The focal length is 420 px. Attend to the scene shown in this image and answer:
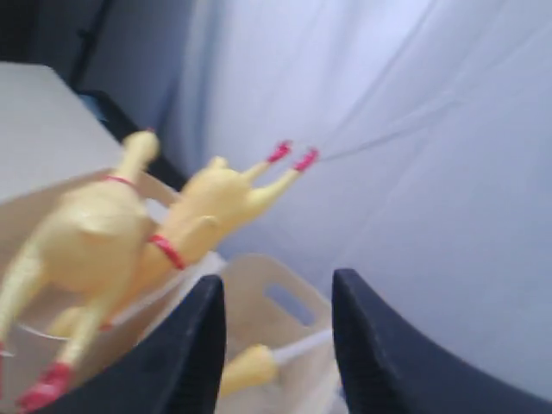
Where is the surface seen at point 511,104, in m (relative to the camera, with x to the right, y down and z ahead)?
(0.301, -0.107, 0.546)

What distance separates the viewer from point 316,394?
0.437 m

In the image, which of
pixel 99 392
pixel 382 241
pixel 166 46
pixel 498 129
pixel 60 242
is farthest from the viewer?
pixel 166 46

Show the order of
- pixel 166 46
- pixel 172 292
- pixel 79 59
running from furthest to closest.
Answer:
1. pixel 79 59
2. pixel 166 46
3. pixel 172 292

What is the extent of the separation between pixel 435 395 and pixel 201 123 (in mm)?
863

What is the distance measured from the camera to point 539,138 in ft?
1.744

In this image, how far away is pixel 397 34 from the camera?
0.618 m

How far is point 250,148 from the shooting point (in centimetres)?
81.0

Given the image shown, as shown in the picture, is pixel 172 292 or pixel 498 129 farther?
pixel 498 129

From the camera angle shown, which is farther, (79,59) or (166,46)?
(79,59)

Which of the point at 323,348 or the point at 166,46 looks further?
the point at 166,46

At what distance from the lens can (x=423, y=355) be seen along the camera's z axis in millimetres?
75

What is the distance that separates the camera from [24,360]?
0.333 metres

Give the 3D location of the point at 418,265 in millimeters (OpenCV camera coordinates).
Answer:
(216, 115, 642)

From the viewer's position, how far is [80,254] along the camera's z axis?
349mm

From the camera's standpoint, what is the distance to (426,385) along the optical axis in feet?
0.213

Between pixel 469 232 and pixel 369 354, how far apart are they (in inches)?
22.41

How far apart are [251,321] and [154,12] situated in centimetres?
79.6

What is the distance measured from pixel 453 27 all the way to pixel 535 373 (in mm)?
474

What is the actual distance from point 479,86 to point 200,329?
0.579 metres

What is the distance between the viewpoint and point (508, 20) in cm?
53.8

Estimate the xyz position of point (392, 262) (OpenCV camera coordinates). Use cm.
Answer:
(18.3, 11.5, 66.6)

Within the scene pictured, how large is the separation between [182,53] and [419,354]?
0.991 m
